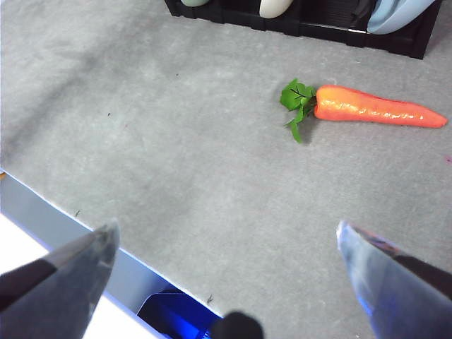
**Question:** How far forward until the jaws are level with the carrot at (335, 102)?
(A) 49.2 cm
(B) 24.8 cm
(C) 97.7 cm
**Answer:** B

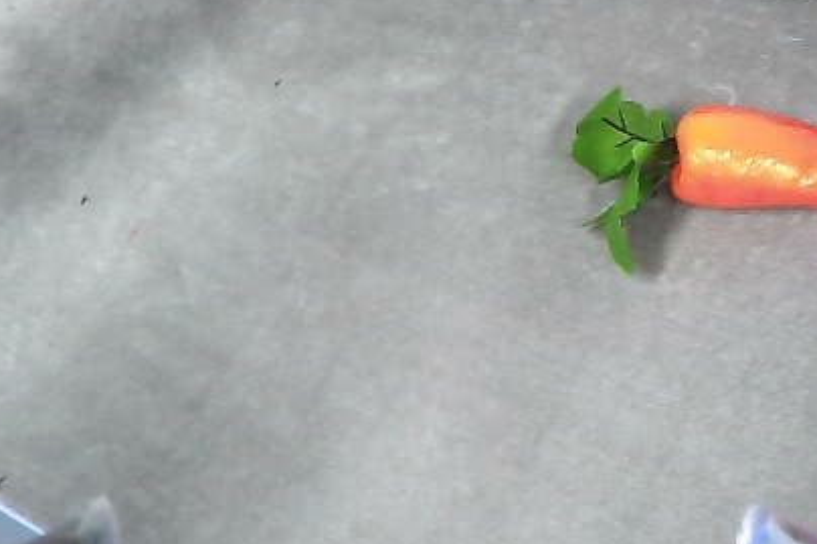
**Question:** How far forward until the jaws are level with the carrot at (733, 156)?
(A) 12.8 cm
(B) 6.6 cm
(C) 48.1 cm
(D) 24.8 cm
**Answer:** D

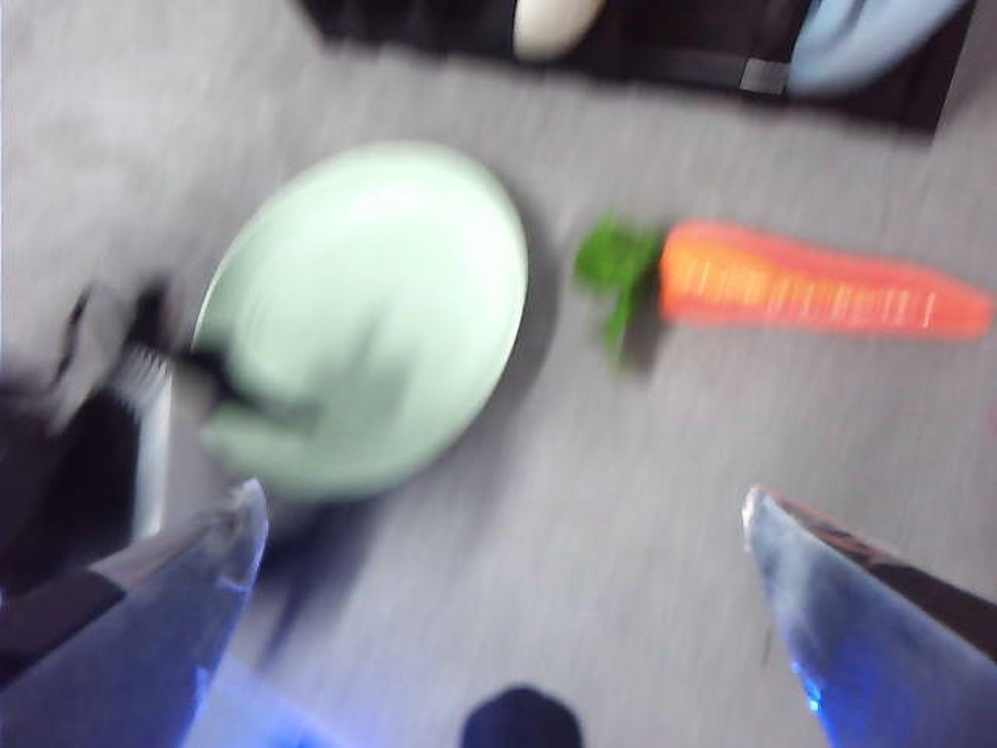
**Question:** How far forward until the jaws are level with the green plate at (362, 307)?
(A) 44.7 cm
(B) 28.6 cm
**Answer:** B

